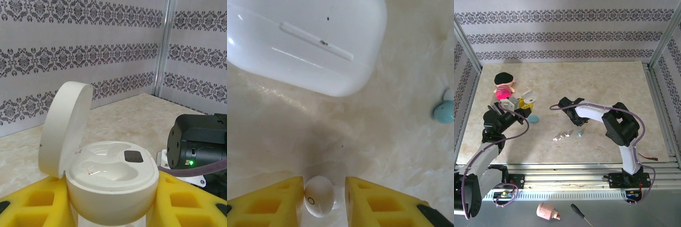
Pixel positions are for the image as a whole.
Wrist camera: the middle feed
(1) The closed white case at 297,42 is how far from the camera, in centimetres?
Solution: about 5.4 cm
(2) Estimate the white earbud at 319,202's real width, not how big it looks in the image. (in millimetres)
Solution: about 17 mm
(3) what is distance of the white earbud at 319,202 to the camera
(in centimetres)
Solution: about 9.1 cm
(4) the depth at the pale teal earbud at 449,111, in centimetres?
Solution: about 13.1 cm
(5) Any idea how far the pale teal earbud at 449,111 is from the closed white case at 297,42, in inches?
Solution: about 4.9 in
